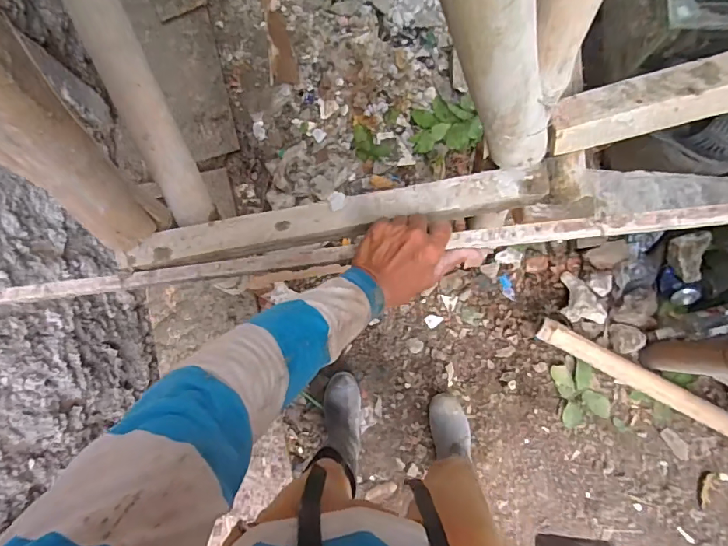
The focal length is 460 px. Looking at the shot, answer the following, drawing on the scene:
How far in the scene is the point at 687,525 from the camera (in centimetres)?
121.6

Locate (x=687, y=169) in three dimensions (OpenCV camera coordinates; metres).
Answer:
(0.719, -0.230, 1.047)

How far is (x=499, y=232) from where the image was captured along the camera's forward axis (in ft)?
1.71

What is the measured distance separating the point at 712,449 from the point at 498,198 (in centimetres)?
117.9

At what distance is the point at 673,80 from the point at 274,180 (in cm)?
108.8

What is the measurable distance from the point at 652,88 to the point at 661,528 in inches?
48.42

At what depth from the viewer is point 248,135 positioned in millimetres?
1418

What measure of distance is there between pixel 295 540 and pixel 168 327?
0.94 metres

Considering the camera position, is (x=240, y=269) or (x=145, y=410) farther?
(x=240, y=269)

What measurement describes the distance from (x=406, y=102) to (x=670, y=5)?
68.2 centimetres

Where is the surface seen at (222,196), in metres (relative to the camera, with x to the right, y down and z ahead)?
(-0.423, -0.229, 1.355)

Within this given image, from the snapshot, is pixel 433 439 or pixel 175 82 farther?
pixel 175 82

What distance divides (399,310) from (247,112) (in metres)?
0.77

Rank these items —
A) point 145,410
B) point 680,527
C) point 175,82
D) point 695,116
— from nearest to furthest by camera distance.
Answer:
point 145,410
point 695,116
point 680,527
point 175,82

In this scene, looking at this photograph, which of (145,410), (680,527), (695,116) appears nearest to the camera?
(145,410)

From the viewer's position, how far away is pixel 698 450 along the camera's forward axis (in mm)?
1253

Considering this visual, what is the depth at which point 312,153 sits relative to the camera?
55.68 inches

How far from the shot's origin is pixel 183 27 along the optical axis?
4.614 ft

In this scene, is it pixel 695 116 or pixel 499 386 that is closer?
pixel 695 116

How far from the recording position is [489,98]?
1.194 ft

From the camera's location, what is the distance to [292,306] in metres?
0.42

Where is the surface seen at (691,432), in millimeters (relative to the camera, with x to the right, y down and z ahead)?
(877, 428, 1259)

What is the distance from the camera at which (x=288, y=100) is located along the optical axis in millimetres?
1430
